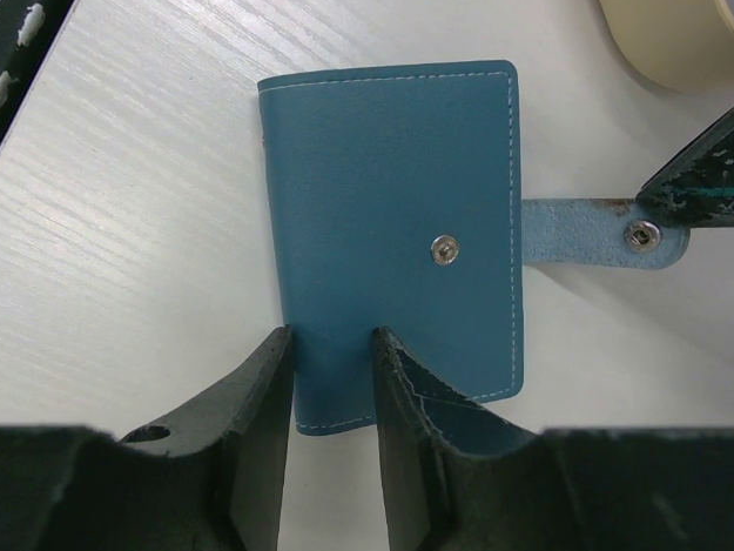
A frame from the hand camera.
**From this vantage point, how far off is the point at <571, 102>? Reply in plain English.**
Estimated at 178 millimeters.

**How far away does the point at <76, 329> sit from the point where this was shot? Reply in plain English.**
Depth: 143 millimeters.

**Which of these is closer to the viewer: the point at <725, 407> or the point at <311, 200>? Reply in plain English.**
The point at <311, 200>, I think.

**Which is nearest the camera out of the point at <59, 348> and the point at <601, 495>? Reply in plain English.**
The closer one is the point at <601, 495>.

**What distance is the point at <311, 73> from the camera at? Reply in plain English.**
It's about 138 millimeters away.

